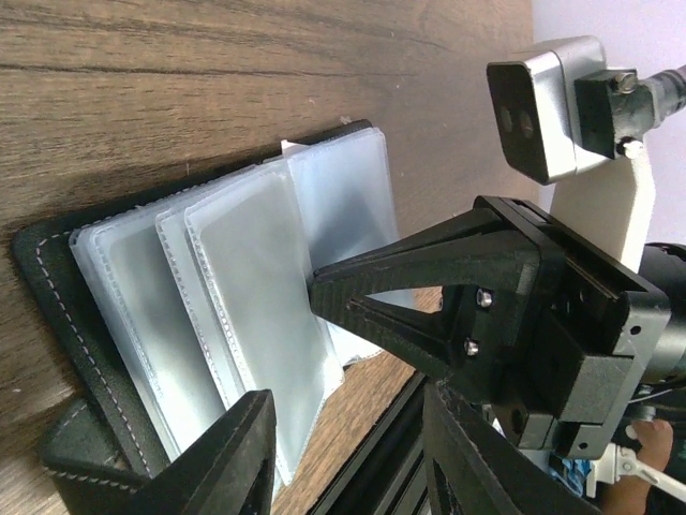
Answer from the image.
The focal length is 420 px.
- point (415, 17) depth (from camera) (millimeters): 255
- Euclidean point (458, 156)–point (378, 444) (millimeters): 214
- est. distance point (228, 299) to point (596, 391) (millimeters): 112
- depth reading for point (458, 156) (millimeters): 322
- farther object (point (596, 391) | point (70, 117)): point (596, 391)
